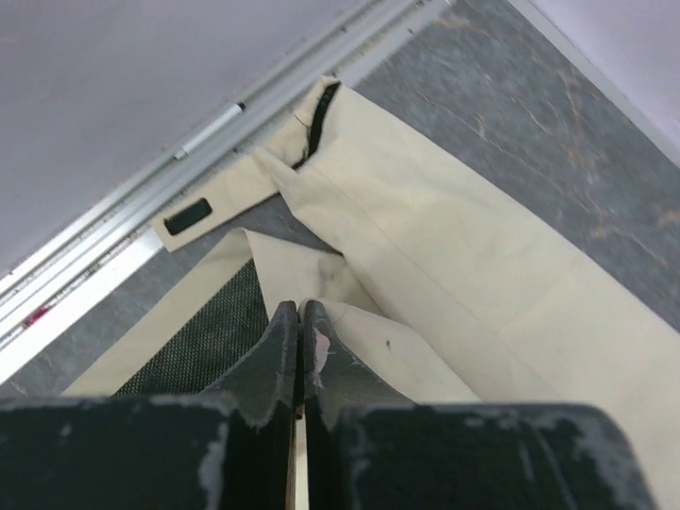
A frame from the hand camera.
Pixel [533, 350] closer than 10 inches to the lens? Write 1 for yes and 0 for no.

0

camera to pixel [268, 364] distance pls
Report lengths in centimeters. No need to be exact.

That's 9 centimeters.

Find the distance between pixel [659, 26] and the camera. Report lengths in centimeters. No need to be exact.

I'd say 41 centimeters.

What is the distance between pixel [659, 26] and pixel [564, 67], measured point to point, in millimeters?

Around 74 millimeters.

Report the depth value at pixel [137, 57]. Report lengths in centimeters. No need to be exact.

The depth is 29 centimeters.

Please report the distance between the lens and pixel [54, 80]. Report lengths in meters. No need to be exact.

Depth: 0.25 meters.

